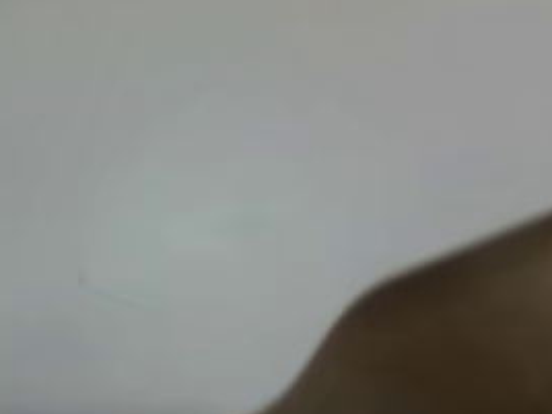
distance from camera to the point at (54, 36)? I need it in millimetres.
420
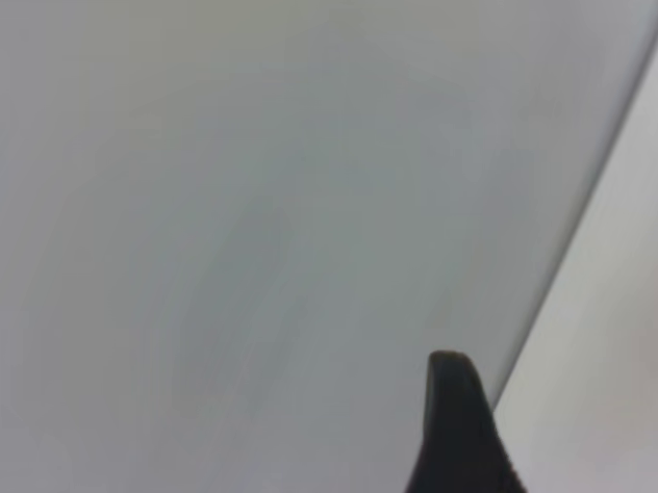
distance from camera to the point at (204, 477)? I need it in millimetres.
523
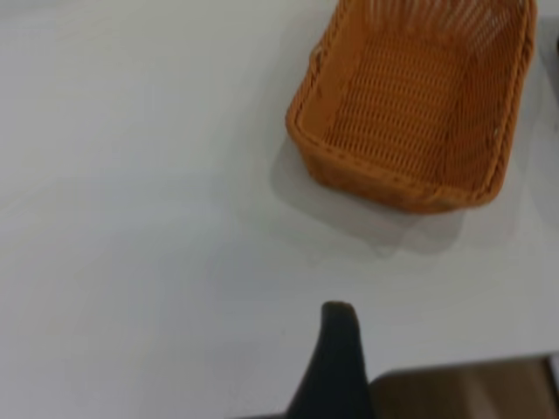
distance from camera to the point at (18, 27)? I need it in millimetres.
626
